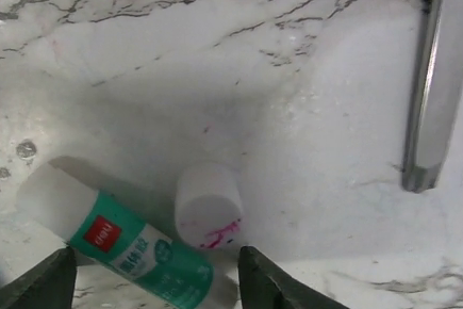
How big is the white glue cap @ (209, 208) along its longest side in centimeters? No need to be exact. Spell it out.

Three centimetres

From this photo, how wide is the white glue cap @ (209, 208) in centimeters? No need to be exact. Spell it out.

Two centimetres

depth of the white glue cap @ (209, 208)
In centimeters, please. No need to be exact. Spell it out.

Twelve centimetres

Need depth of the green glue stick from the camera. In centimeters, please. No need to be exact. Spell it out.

Thirteen centimetres

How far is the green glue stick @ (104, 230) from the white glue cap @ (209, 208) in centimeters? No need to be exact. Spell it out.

Three centimetres

